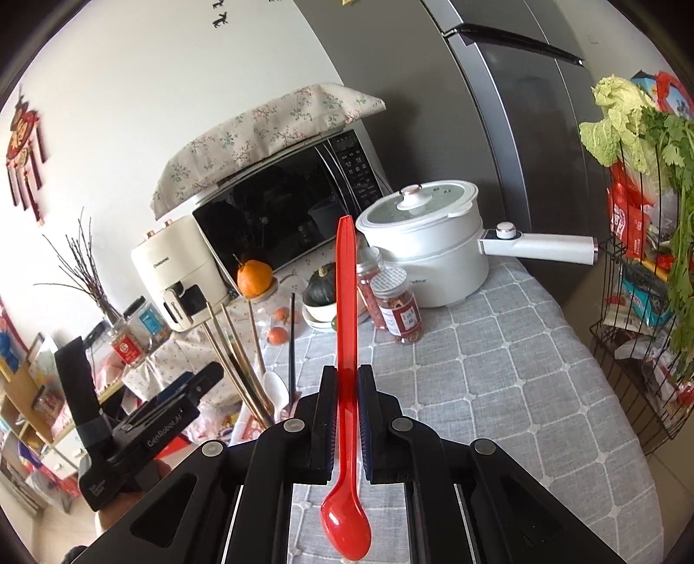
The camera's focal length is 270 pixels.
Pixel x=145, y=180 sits 0.66 m from the camera.
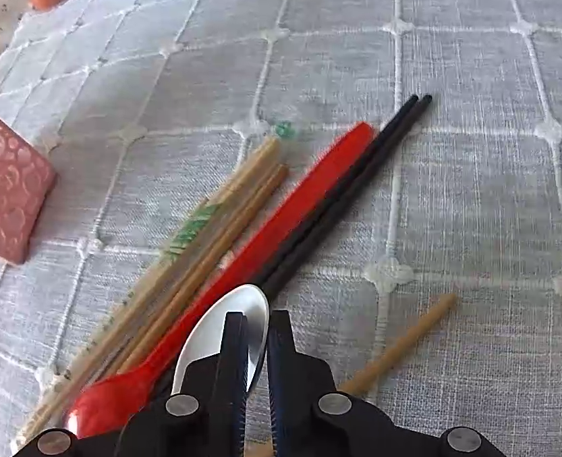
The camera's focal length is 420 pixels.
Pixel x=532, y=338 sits 0.12 m from the camera.
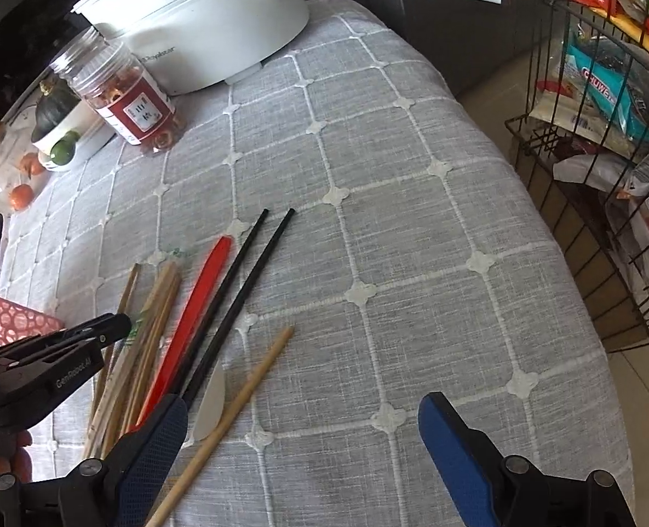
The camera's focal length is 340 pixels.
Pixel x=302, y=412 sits 0.17 m from the camera.
